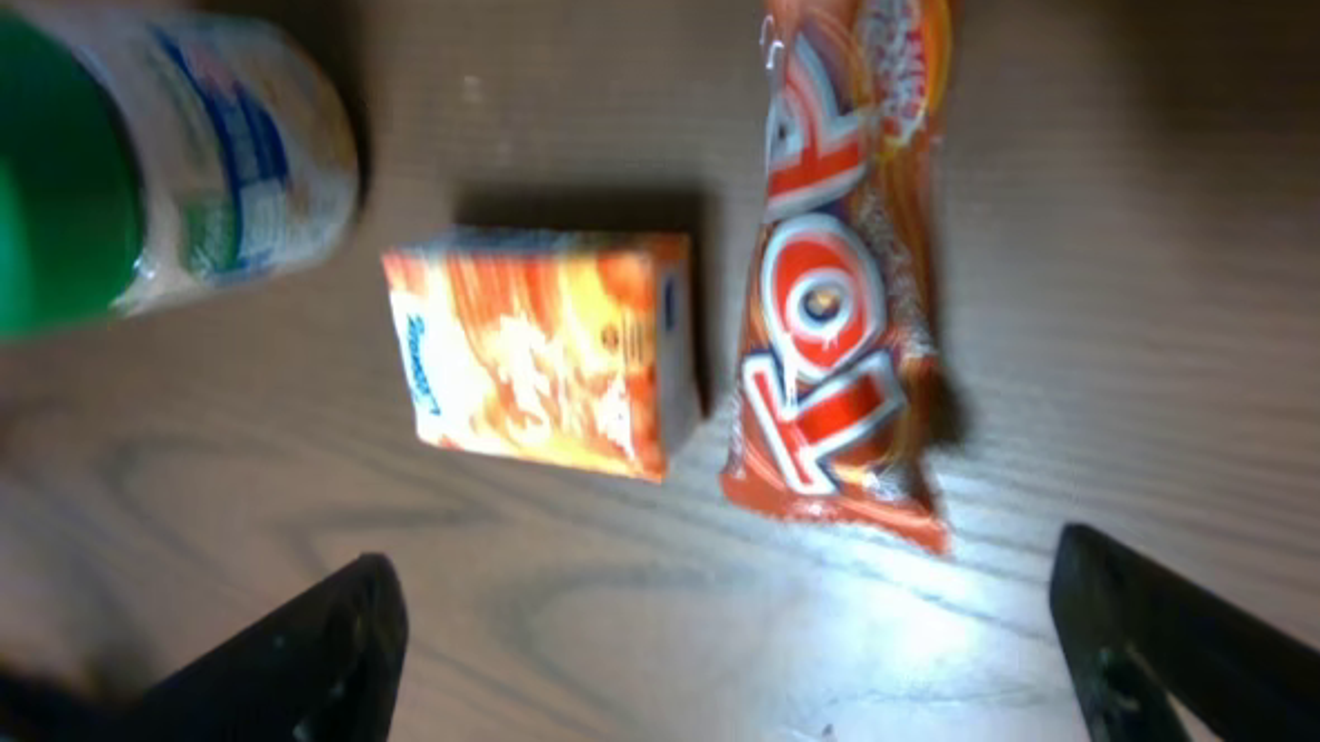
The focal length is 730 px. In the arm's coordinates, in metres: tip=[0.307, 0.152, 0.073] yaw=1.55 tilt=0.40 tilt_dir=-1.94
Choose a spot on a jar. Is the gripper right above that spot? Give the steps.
Jar: pixel (135, 162)
Where the gripper would land: (811, 439)
Error right in the picture ≈ -0.138 m
Error up in the picture ≈ 0.051 m
Picture right, in the arm's axes = (cos(yaw), sin(yaw)) = (cos(1.55), sin(1.55)) = (0.021, 1.000)
Picture up, in the arm's axes = (-sin(yaw), cos(yaw)) = (-1.000, 0.021)
Move = error right * picture right + error up * picture up = -0.138 * (0.021, 1.000) + 0.051 * (-1.000, 0.021) = (-0.054, -0.137) m
New position = tip + move = (0.307, 0.152) + (-0.054, -0.137) = (0.253, 0.015) m
Distance to move = sqrt((-0.054)^2 + (-0.137)^2) = 0.147 m
Lined up (within 0.02 m)? 0.147 >= 0.02, so no
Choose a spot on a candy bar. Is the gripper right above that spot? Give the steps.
Candy bar: pixel (838, 318)
Where the gripper would land: (811, 439)
Error right in the picture ≈ 0.004 m
Error up in the picture ≈ 0.025 m
Picture right, in the arm's axes = (cos(yaw), sin(yaw)) = (cos(1.55), sin(1.55)) = (0.021, 1.000)
Picture up, in the arm's axes = (-sin(yaw), cos(yaw)) = (-1.000, 0.021)
Move = error right * picture right + error up * picture up = 0.004 * (0.021, 1.000) + 0.025 * (-1.000, 0.021) = (-0.025, 0.005) m
New position = tip + move = (0.307, 0.152) + (-0.025, 0.005) = (0.282, 0.157) m
Distance to move = sqrt((-0.025)^2 + 0.005^2) = 0.025 m
Lined up (within 0.02 m)? 0.025 >= 0.02, so no
